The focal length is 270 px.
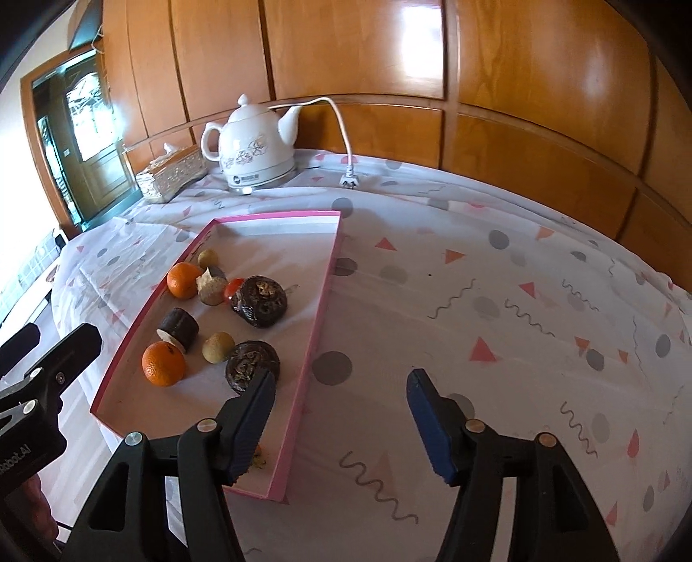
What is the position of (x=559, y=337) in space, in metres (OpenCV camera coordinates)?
(0.230, 0.038, 0.207)

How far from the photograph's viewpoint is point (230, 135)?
390 millimetres

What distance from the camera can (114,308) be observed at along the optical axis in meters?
0.272

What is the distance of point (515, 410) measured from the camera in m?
0.166

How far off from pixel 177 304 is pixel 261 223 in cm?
15.0

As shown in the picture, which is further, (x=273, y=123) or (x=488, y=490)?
(x=273, y=123)

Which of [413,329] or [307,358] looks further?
[413,329]

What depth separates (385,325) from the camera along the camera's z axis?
0.232 meters

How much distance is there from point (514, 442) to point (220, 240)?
381 millimetres

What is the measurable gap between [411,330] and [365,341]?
42mm

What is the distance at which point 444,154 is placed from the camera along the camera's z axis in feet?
1.316

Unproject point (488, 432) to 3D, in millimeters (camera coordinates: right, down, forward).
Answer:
(47, 42, 68)

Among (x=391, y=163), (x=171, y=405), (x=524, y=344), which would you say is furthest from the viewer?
(x=391, y=163)

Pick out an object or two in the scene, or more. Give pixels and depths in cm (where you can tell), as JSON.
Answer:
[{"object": "patterned tablecloth", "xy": [498, 303], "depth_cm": 24.5}, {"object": "pink-rimmed tray", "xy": [329, 259]}]

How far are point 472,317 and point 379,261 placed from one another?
118mm

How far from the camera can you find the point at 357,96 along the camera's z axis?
39.2 cm

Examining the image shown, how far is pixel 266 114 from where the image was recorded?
0.392 metres

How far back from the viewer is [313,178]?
1.550ft
